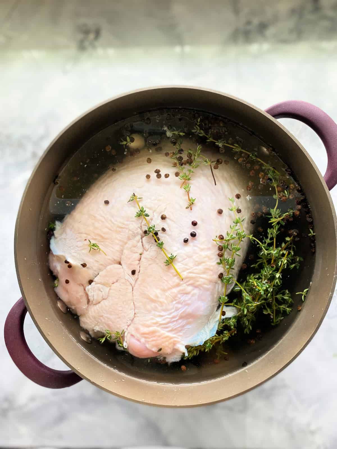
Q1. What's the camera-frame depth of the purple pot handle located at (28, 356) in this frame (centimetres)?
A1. The purple pot handle located at (28, 356) sits about 51.9 centimetres away.

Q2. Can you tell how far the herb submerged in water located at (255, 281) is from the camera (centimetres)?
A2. It's about 51.0 centimetres away.

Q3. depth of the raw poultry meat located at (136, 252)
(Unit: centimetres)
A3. The raw poultry meat located at (136, 252) sits about 52.3 centimetres away.

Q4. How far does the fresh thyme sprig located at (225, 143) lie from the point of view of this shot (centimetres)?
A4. The fresh thyme sprig located at (225, 143) sits about 54.0 centimetres away.

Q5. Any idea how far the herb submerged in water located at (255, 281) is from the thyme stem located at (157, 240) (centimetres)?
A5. Best guess: 8.9 centimetres.

